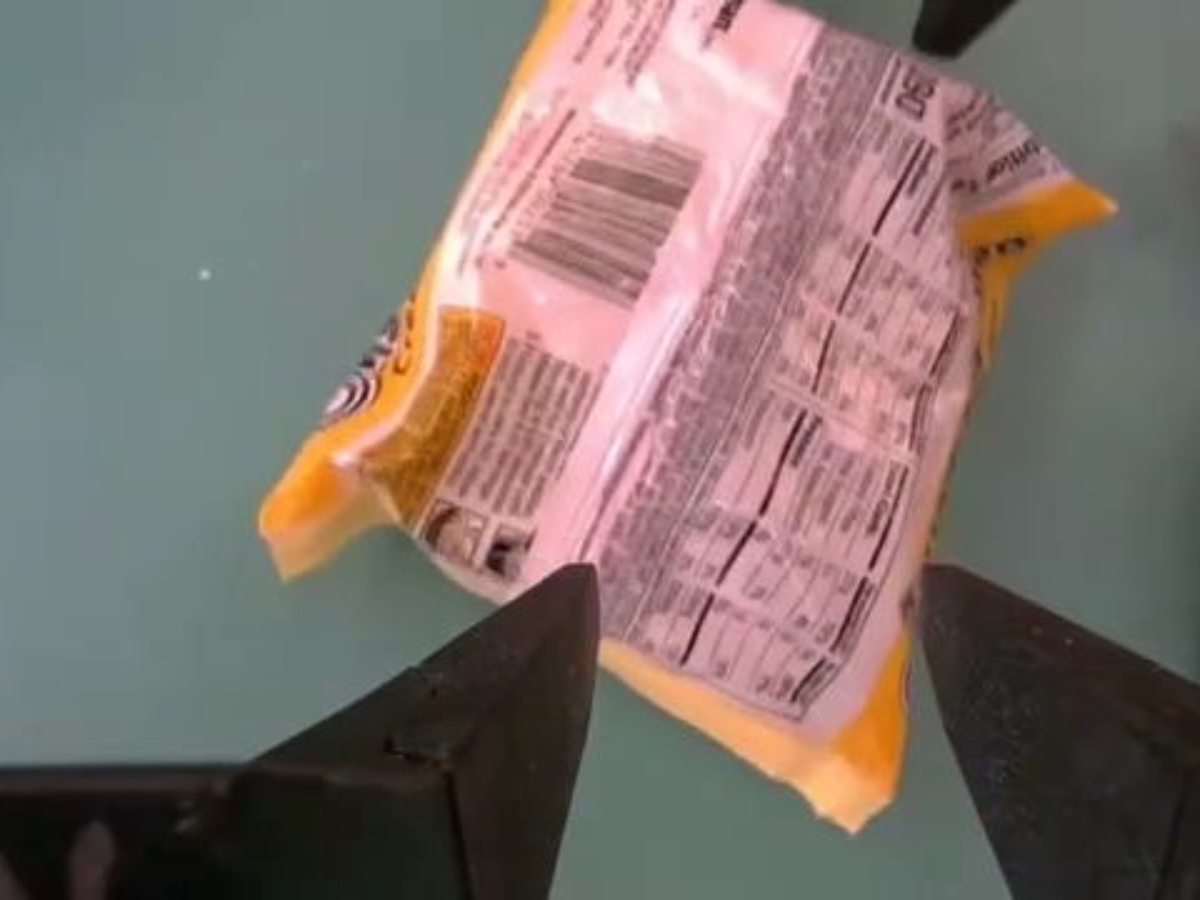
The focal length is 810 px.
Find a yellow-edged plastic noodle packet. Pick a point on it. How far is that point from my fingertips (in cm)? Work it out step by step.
Where the fingertips would meet: at (764, 601), depth ≈ 11.0 cm
Yellow-edged plastic noodle packet: at (683, 398), depth ≈ 12.6 cm
Ahead = object depth - fingertip depth = 12.6 - 11.0 = 1.6 cm
Right of the fingertips ≈ -1.1 cm
Down from the fingertips ≈ -2.8 cm
Straight-line distance = √(ahead² + right² + down²) = √(1.6² + (-1.1)² + (-2.8)²) = 3.4 cm
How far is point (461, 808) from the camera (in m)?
0.06
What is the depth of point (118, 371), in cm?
14.7
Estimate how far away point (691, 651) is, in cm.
13.4
